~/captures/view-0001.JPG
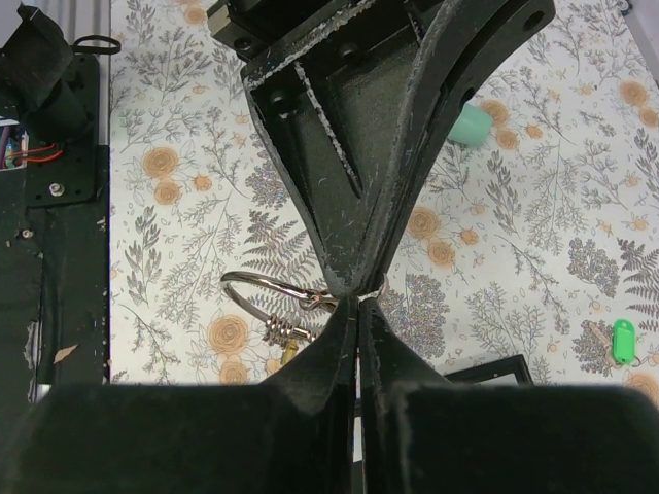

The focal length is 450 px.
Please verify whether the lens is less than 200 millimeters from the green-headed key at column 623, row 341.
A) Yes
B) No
B
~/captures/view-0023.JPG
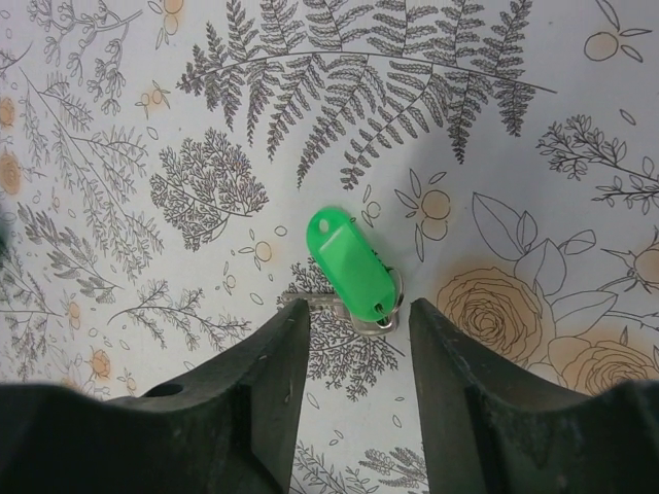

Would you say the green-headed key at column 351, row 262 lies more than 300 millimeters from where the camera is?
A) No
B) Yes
A
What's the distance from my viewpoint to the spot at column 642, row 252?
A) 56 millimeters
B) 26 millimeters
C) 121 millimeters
C
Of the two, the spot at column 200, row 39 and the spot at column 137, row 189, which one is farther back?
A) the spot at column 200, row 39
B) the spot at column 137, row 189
B
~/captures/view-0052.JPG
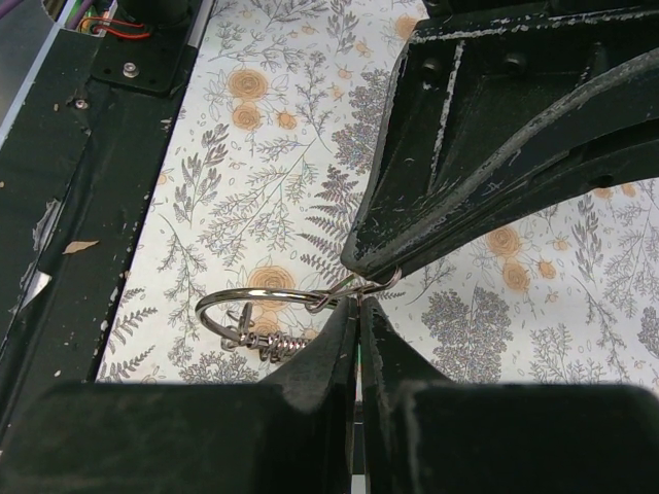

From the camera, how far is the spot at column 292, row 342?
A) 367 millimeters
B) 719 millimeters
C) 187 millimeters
A
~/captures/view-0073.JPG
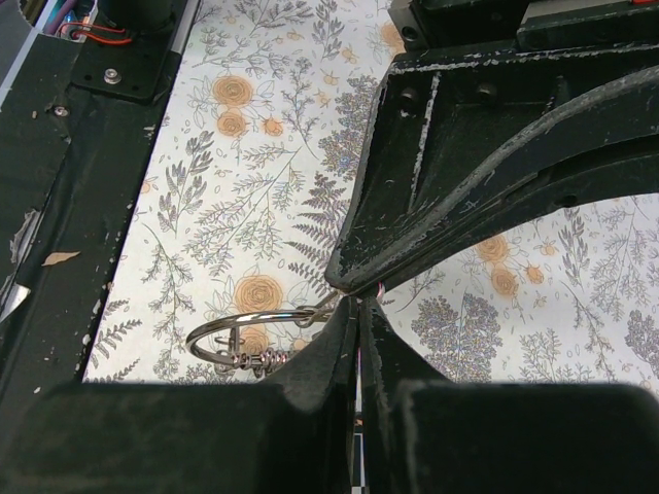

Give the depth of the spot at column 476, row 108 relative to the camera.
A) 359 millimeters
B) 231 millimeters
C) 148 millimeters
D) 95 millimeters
C
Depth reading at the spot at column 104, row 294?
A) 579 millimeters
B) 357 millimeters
B
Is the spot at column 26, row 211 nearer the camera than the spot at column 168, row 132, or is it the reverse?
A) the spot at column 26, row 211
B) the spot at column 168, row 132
A
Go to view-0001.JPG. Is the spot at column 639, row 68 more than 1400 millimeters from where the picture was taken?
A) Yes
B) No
B
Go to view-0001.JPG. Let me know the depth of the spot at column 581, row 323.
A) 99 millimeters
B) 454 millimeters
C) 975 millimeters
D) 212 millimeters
B
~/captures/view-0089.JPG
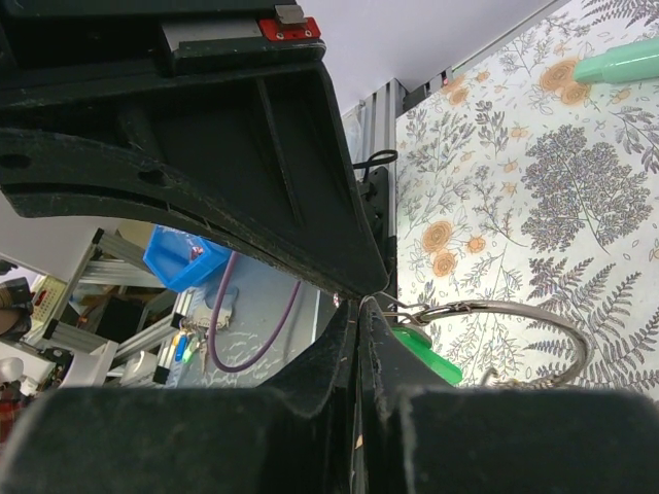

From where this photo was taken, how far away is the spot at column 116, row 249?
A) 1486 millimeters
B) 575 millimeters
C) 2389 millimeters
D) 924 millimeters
C
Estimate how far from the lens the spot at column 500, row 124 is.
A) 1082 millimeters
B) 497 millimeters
B
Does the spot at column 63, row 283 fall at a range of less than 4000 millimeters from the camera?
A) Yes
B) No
A
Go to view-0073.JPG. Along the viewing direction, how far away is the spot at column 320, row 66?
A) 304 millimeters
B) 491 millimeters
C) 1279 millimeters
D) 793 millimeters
B
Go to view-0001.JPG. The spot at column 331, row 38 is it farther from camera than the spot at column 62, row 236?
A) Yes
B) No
B
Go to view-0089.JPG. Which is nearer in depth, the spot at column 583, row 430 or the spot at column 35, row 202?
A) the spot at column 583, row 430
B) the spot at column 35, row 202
A
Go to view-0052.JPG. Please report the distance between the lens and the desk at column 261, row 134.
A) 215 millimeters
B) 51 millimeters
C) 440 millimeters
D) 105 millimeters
C
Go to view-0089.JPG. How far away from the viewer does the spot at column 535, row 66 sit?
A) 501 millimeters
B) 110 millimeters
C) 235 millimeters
A
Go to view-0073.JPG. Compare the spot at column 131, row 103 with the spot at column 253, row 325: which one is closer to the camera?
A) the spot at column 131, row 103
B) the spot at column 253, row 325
B
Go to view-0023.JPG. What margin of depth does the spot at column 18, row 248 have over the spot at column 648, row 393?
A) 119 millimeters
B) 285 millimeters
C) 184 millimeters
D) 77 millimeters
B
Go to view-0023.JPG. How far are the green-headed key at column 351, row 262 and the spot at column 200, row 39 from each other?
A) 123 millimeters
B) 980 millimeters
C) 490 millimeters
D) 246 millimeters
A
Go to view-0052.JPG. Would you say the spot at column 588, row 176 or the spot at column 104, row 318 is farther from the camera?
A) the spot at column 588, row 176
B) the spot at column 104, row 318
B
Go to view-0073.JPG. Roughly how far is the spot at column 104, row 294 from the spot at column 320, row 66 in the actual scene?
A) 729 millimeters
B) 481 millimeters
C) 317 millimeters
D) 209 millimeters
C
